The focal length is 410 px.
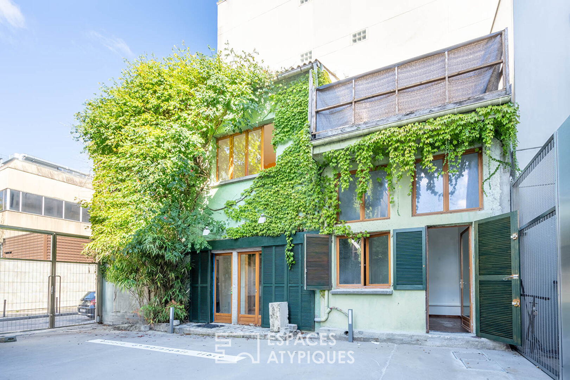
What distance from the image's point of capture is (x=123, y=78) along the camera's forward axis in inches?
533

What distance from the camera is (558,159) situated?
16.8 feet

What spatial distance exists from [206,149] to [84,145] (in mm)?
4565

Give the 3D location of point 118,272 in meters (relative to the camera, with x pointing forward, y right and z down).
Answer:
(12.84, -5.29, 2.63)

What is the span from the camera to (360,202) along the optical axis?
33.3 ft

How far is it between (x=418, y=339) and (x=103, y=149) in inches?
446

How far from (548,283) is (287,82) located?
830 centimetres

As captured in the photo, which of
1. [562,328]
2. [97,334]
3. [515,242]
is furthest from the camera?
[97,334]

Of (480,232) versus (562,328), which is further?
(480,232)

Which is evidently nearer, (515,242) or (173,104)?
(515,242)

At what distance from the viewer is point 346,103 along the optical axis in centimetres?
1017

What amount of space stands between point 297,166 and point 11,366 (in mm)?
7458

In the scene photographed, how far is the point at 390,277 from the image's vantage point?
9383mm

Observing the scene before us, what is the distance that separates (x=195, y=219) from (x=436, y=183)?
712cm

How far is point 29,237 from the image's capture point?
1546 cm

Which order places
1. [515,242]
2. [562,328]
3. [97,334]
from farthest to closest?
[97,334] > [515,242] > [562,328]

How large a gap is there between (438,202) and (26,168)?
82.7ft

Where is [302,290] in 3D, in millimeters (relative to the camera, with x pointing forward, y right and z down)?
(10469, 441, 2606)

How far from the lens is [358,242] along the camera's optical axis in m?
10.0

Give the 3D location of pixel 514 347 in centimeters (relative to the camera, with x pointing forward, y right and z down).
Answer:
(755, 428, 293)

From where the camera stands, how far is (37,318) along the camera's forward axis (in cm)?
1276

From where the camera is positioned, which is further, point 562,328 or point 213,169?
point 213,169

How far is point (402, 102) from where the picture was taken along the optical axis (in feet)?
30.7
